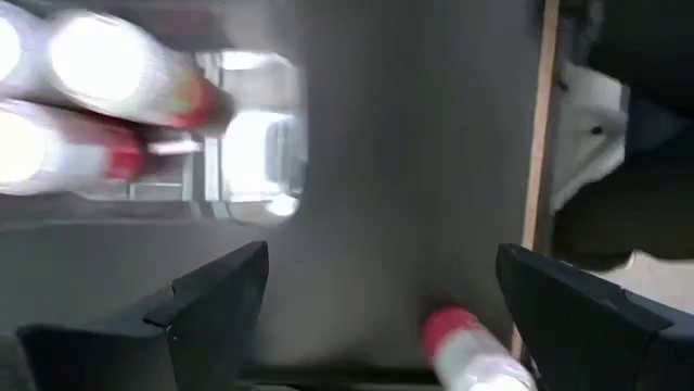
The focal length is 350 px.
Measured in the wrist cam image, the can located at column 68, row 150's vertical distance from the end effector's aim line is three millimetres up.
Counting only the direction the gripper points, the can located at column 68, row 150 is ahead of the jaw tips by one hundred forty-eight millimetres.
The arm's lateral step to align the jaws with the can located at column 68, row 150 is two hundred twelve millimetres left.
